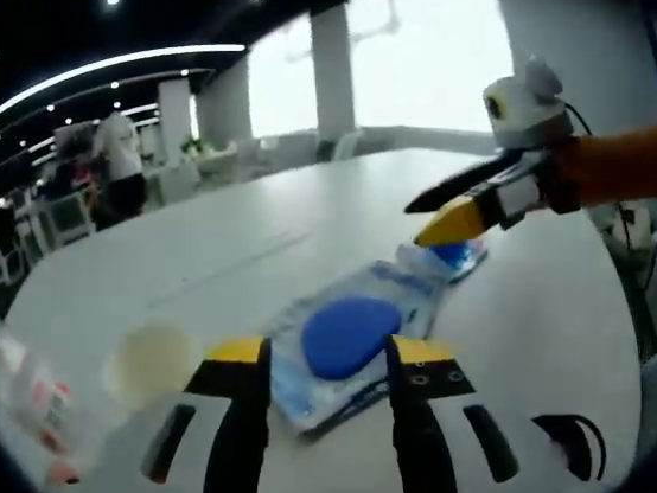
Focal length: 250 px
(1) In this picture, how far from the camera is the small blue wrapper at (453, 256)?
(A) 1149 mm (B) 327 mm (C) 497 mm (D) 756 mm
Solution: B
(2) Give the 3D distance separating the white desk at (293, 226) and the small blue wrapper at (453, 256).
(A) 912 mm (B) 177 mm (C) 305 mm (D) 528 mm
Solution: C
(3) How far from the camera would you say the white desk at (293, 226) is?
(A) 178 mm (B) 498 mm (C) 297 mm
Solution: B
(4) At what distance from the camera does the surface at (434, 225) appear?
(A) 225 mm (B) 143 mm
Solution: B
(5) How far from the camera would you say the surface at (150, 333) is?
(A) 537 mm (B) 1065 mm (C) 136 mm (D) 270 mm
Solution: C
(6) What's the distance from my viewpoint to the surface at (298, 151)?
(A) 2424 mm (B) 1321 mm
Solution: A
